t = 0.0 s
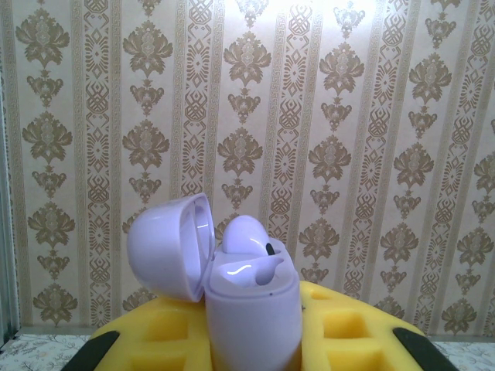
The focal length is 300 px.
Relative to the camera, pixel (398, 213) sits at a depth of 0.50 m.
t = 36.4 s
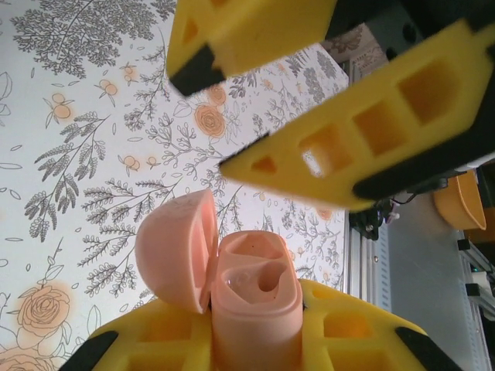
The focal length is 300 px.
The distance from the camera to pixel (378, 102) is 0.06 m.
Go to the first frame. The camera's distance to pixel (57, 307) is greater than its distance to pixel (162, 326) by 0.42 m.
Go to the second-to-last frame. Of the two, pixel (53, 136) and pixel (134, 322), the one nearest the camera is pixel (134, 322).
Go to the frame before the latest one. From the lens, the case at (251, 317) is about 0.05 m away.
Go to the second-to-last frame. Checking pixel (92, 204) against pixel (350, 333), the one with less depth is pixel (350, 333).
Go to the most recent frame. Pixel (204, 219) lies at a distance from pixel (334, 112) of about 0.04 m.
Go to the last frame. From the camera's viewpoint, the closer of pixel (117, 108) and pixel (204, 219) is pixel (204, 219).
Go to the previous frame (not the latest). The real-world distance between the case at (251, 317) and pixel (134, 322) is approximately 0.03 m.
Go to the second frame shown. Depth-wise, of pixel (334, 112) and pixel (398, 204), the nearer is pixel (334, 112).
